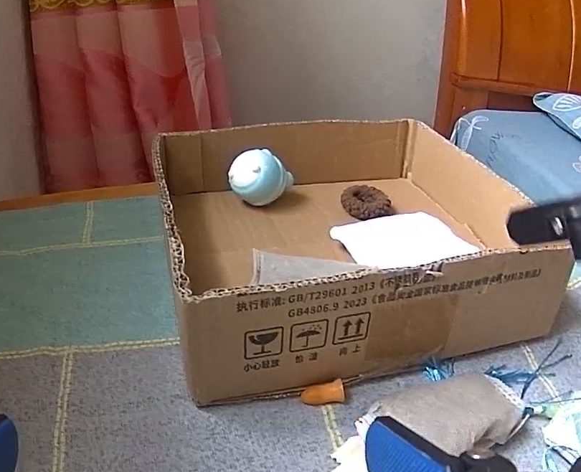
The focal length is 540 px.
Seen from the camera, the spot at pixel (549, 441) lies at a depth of 0.26 meters.
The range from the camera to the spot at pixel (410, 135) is 0.52 meters.
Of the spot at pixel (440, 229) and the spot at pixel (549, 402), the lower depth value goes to the spot at pixel (549, 402).
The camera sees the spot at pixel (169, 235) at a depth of 0.29 meters.
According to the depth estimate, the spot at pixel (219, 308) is 0.25 meters from the camera.
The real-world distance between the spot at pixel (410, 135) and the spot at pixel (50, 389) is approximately 0.40 meters.
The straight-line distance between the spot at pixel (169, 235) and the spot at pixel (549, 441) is 0.25 meters.
